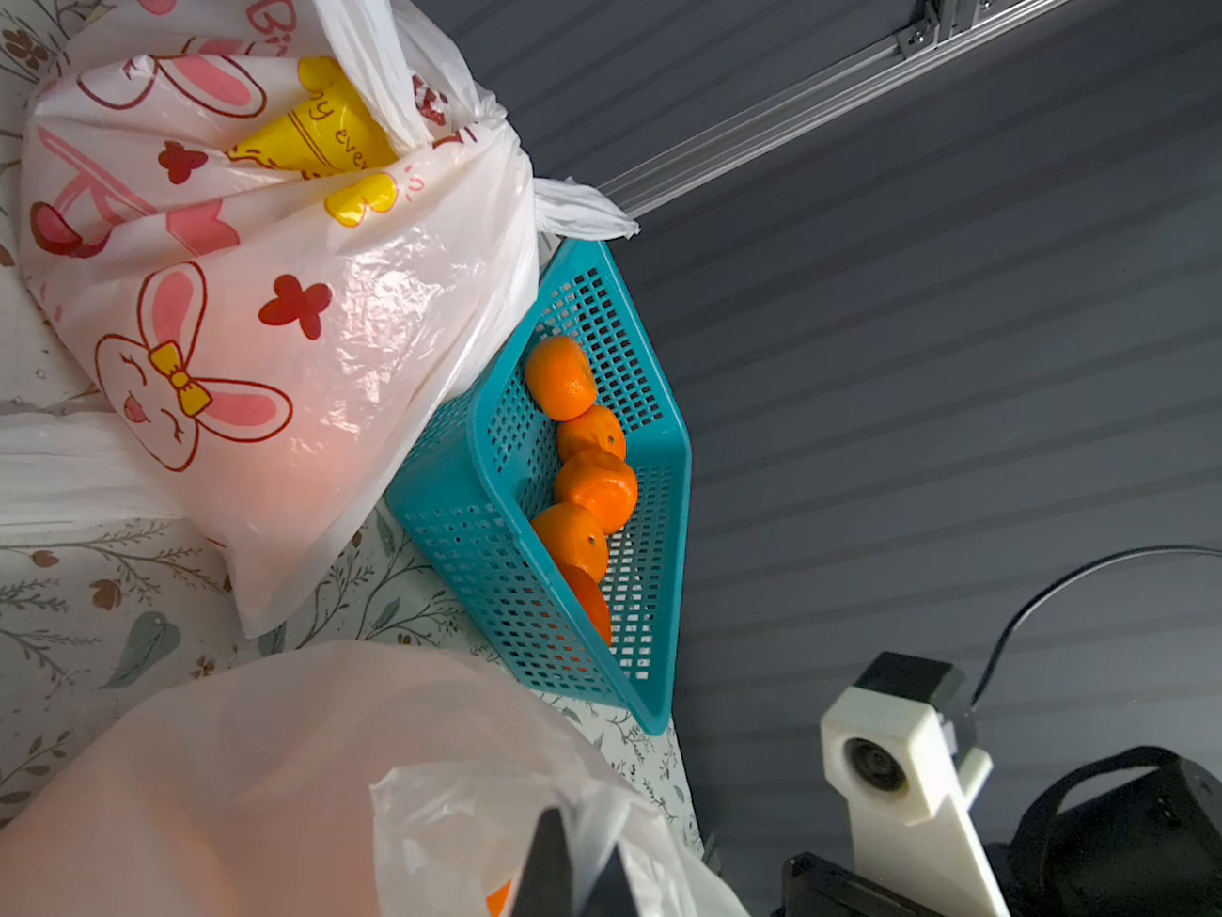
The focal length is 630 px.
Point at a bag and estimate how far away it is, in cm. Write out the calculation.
Position in the image: (278, 202)
Edge pixels: (87, 371), (499, 107)
Span in the image = sqrt((499 - 87)**2 + (371 - 107)**2) = 489 px
Real span ~ 19.3 cm
Distance from the camera = focal length * real span / span in the image = 630 * 19.3 / 489 = 24.9 cm
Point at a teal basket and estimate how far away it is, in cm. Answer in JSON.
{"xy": [478, 472], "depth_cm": 31.8}
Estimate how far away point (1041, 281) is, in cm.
60.8
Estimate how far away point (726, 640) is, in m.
0.740
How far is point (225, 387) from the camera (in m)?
0.239
